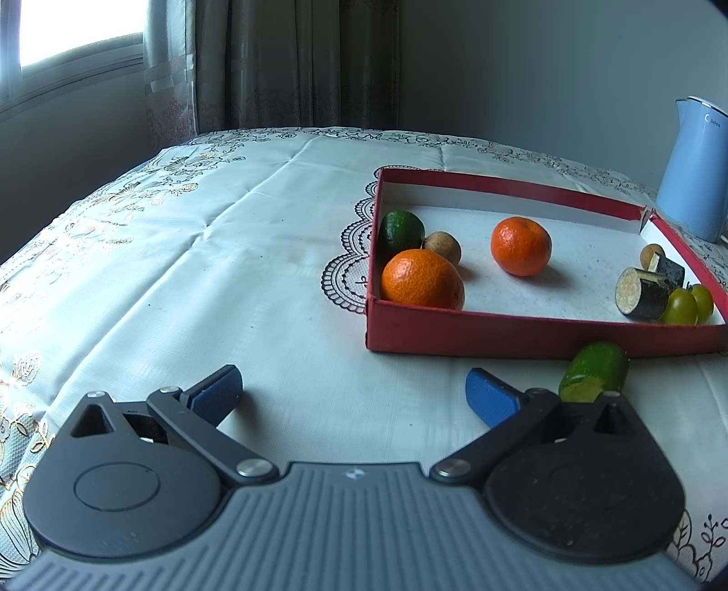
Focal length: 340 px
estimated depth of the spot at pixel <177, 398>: 0.092 meters
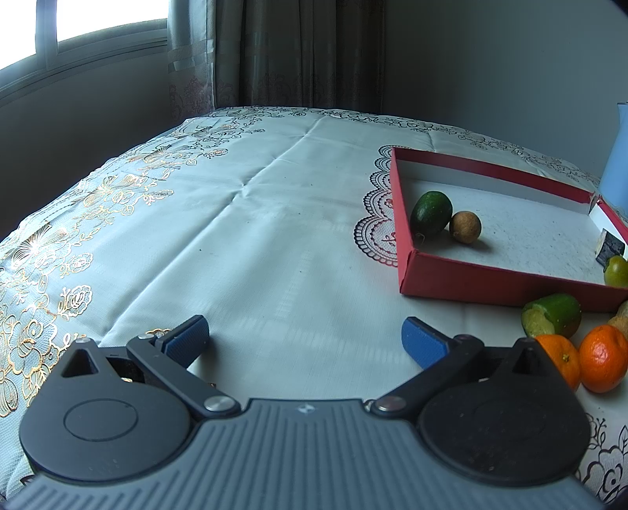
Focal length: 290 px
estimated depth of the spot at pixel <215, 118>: 0.522 meters
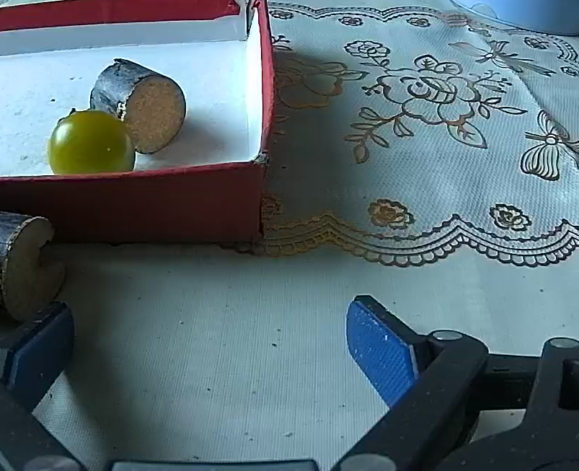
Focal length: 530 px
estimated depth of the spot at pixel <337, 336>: 0.165 meters
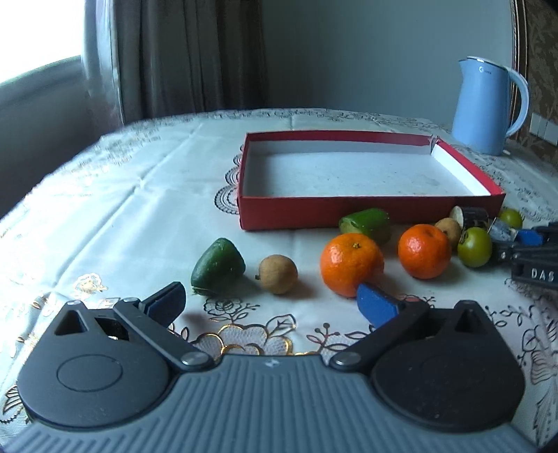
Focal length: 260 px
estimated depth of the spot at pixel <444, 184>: 0.296 meters
